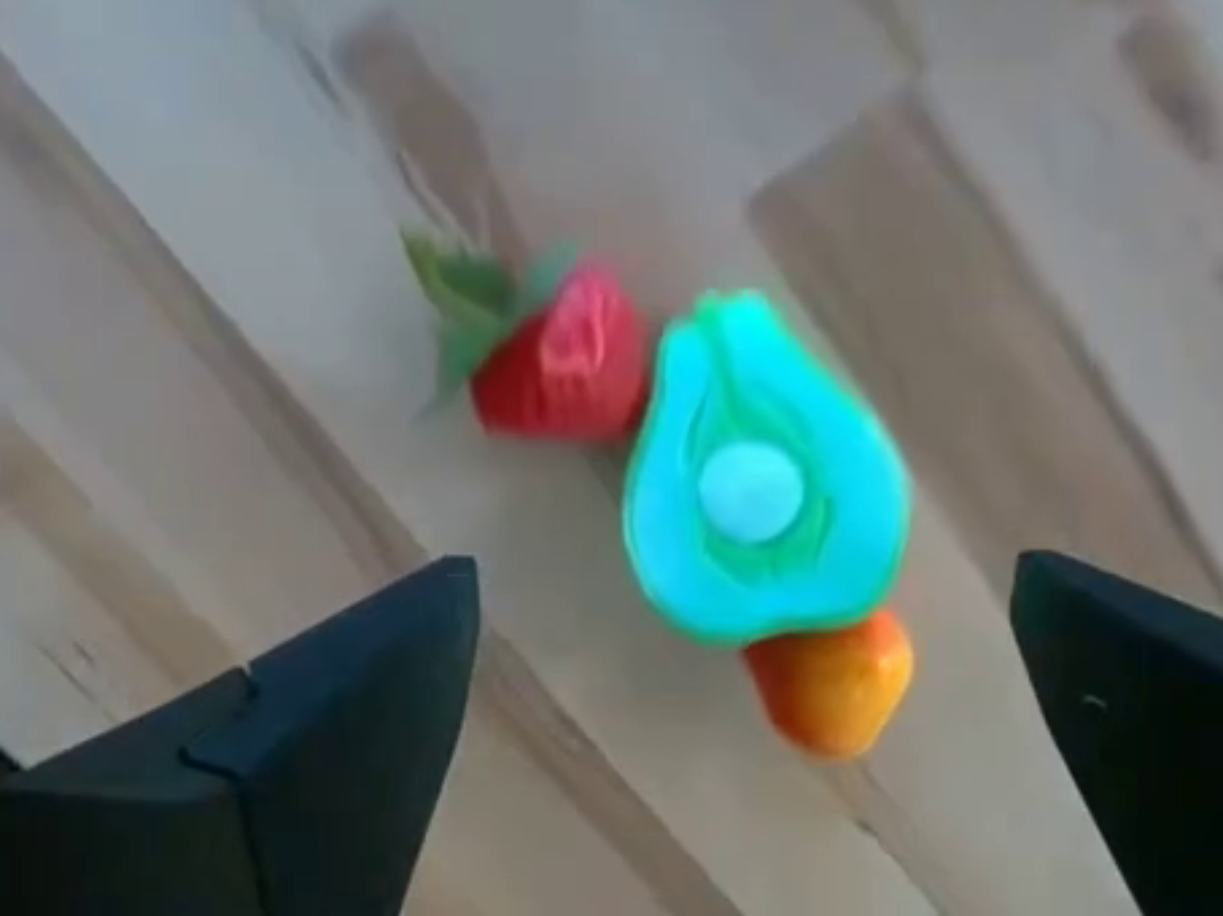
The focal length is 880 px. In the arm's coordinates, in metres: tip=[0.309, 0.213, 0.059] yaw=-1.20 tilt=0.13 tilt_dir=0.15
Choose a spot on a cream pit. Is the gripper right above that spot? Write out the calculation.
Cream pit: pixel (761, 499)
Going straight down, the gripper lands at: (737, 497)
Offset right in the picture ≈ 0.004 m
Offset up in the picture ≈ -0.001 m
Picture right, in the arm's axes = (cos(yaw), sin(yaw)) = (cos(-1.20), sin(-1.20)) = (0.362, -0.932)
Picture up, in the arm's axes = (-sin(yaw), cos(yaw)) = (0.932, 0.362)
Move = offset right × picture right + offset up × picture up = 0.004 × (0.362, -0.932) + (-0.001) × (0.932, 0.362) = (0.001, -0.004) m
Goal = tip + move = (0.309, 0.213) + (0.001, -0.004) = (0.310, 0.209) m
Distance to move = √(0.001² + (-0.004)²) = 0.004 m
Lined up (within 0.02 m)? 0.004 < 0.02, so yes
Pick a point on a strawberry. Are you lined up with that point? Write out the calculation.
Strawberry: pixel (556, 354)
Going straight down, the gripper lands at: (737, 497)
Offset right in the picture ≈ -0.029 m
Offset up in the picture ≈ 0.023 m
Picture right, in the arm's axes = (cos(yaw), sin(yaw)) = (cos(-1.20), sin(-1.20)) = (0.362, -0.932)
Picture up, in the arm's axes = (-sin(yaw), cos(yaw)) = (0.932, 0.362)
Move = offset right × picture right + offset up × picture up = -0.029 × (0.362, -0.932) + 0.023 × (0.932, 0.362) = (0.011, 0.035) m
Goal = tip + move = (0.309, 0.213) + (0.011, 0.035) = (0.320, 0.248) m
Distance to move = √(0.011² + 0.035²) = 0.037 m
Lined up (within 0.02 m)? 0.037 ≥ 0.02, so no
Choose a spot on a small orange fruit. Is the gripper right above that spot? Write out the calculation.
Small orange fruit: pixel (825, 682)
Going straight down, the gripper lands at: (737, 497)
Offset right in the picture ≈ 0.016 m
Offset up in the picture ≈ -0.034 m
Picture right, in the arm's axes = (cos(yaw), sin(yaw)) = (cos(-1.20), sin(-1.20)) = (0.362, -0.932)
Picture up, in the arm's axes = (-sin(yaw), cos(yaw)) = (0.932, 0.362)
Move = offset right × picture right + offset up × picture up = 0.016 × (0.362, -0.932) + (-0.034) × (0.932, 0.362) = (-0.026, -0.027) m
Goal = tip + move = (0.309, 0.213) + (-0.026, -0.027) = (0.283, 0.186) m
Distance to move = √((-0.026)² + (-0.027)²) = 0.037 m
Lined up (within 0.02 m)? 0.037 ≥ 0.02, so no
